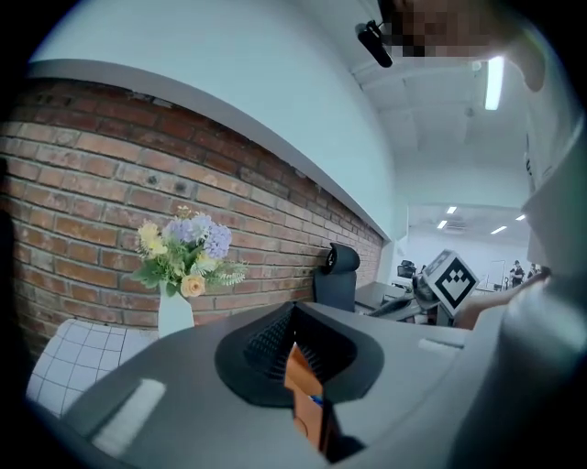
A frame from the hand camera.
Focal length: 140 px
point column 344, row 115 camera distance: 26.4 inches
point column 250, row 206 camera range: 19.0 inches
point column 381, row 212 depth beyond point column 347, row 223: 10.0 inches
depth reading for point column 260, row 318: 3.1 inches
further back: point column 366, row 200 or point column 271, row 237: point column 366, row 200
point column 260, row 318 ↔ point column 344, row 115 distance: 40.8 inches
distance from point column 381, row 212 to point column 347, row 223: 22.3 inches
